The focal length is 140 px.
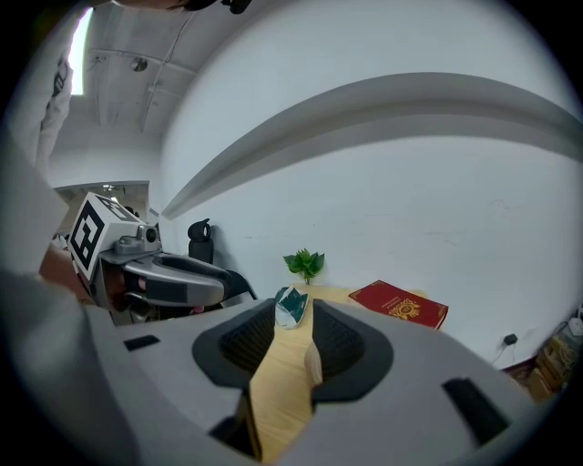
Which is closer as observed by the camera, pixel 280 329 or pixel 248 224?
pixel 280 329

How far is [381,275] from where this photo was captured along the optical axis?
0.496 meters

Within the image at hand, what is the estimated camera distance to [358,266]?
54.2 centimetres

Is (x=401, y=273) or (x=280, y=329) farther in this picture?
(x=401, y=273)

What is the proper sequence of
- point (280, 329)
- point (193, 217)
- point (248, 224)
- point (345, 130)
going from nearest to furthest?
point (280, 329) → point (345, 130) → point (248, 224) → point (193, 217)

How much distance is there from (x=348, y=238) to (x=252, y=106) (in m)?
0.748

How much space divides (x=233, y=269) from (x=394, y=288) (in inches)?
41.55

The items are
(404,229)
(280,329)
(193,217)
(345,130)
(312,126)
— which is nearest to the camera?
(280,329)

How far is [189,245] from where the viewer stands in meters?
1.117

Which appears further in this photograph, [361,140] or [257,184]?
[257,184]

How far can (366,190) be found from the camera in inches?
19.05

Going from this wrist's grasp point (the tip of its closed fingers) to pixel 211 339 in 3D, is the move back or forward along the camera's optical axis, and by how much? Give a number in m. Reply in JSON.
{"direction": "back", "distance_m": 0.064}

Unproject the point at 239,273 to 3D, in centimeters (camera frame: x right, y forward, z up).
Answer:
(-42.3, 99.5, -31.9)

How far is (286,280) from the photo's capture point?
75.8 centimetres

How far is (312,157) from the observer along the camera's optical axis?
0.571 metres

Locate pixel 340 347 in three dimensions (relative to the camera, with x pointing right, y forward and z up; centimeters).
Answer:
(2.9, 6.8, -7.1)

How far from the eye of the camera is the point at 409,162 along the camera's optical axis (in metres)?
0.382

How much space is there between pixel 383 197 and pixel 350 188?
0.130m

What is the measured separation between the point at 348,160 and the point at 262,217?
0.526 metres

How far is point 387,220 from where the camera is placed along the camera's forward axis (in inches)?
18.13

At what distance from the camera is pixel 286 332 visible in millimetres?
375

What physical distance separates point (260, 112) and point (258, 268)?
862mm

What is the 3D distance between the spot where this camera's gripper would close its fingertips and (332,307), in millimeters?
38

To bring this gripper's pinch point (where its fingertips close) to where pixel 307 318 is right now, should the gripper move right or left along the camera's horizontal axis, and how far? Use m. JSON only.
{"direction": "right", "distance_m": 0.053}

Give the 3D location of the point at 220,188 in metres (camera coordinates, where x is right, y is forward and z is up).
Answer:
(-0.565, 0.966, 0.335)

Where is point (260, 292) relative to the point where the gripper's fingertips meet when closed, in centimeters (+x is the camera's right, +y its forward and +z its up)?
(-22.3, 79.2, -36.9)

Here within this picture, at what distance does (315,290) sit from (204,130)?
1249 millimetres
